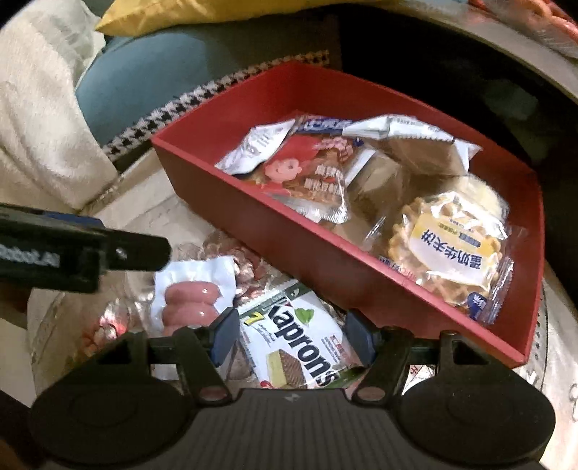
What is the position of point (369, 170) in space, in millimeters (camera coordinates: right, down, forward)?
(73, -77, 240)

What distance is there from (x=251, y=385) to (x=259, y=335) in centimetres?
3.5

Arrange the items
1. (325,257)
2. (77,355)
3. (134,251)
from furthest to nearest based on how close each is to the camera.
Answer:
(77,355) > (325,257) > (134,251)

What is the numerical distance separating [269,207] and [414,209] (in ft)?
0.31

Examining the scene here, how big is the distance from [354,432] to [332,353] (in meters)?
0.11

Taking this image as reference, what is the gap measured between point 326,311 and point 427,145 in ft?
0.38

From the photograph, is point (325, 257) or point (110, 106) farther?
point (110, 106)

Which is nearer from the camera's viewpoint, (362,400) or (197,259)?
(362,400)

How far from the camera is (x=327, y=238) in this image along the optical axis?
5.05 inches

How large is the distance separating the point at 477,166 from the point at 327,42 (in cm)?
25.3

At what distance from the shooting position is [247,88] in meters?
0.22

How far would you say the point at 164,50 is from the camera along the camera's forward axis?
0.20 metres

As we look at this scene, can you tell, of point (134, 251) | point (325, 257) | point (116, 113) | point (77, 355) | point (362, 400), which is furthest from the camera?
point (116, 113)

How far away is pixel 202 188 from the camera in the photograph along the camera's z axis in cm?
17.6

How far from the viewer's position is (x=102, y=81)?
19.0 centimetres

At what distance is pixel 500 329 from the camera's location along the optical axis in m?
0.12

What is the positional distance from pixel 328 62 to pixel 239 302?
1.111ft

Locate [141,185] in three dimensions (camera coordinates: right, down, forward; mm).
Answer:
(-172, -76, 268)

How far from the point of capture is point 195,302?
183mm

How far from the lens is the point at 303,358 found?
0.15m

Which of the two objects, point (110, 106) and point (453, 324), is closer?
point (453, 324)

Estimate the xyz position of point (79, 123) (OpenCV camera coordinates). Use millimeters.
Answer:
(-220, -134, 191)

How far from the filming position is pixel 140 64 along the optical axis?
0.20 m
